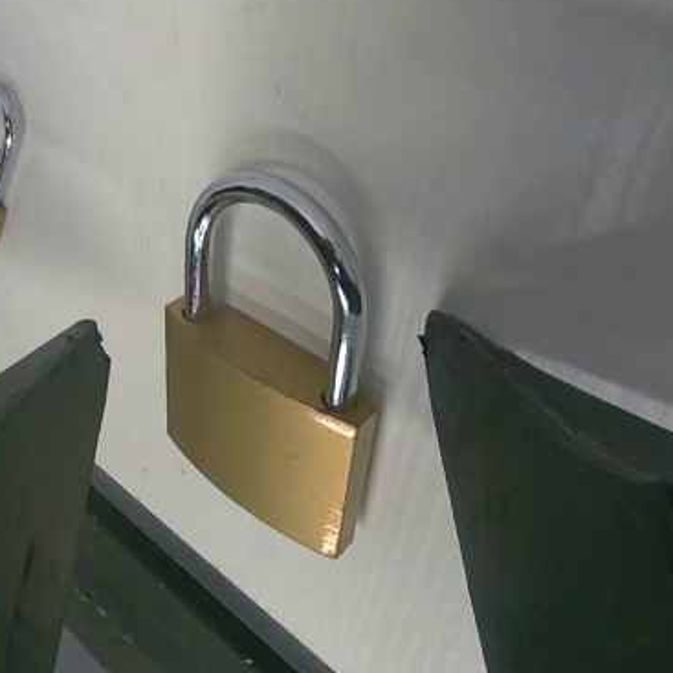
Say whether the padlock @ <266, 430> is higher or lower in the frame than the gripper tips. lower
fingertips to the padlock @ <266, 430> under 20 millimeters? no
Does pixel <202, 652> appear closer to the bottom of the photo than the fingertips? yes
